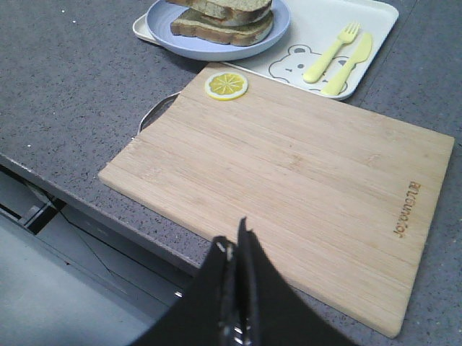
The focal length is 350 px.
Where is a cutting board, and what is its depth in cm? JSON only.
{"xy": [289, 174], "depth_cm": 38.3}
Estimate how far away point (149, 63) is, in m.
0.548
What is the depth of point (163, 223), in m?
0.371
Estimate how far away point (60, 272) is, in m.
1.186
